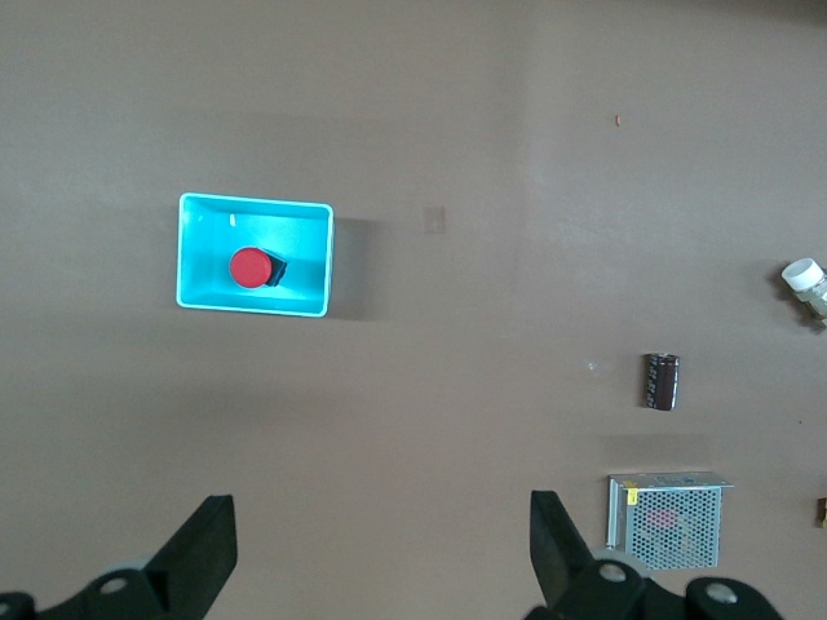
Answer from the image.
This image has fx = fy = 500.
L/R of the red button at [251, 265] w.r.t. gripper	left
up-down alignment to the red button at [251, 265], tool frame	up: 3 in
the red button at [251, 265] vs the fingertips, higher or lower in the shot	higher
